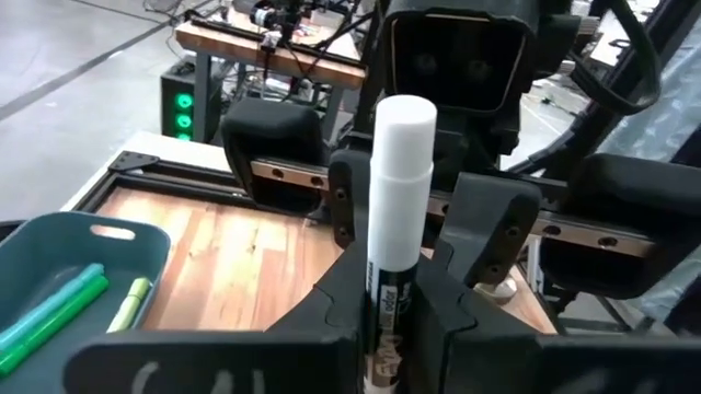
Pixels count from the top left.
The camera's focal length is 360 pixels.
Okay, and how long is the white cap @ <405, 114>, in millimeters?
15
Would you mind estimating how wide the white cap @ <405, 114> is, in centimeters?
1.0
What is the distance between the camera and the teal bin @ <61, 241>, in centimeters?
40.4
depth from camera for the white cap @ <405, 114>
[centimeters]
5.8
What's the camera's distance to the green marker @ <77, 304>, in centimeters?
38.3
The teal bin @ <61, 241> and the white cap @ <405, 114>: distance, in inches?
19.4
